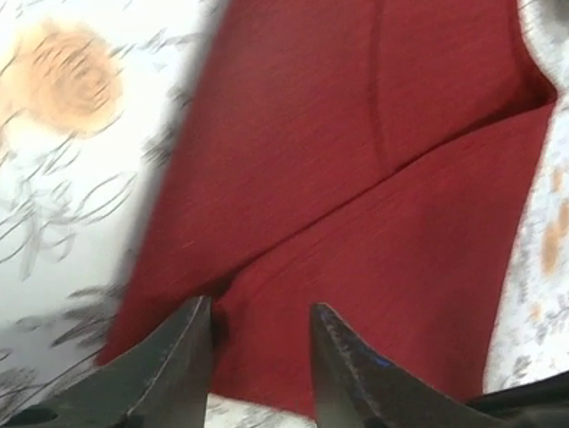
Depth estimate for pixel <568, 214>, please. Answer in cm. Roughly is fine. 47 centimeters
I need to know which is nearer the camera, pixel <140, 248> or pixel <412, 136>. pixel <140, 248>
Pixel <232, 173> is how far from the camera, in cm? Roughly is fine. 18 centimeters
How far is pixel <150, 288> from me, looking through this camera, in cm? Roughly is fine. 16 centimeters
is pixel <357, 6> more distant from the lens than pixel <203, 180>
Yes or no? yes
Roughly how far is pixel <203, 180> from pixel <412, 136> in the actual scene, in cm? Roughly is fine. 13 centimeters
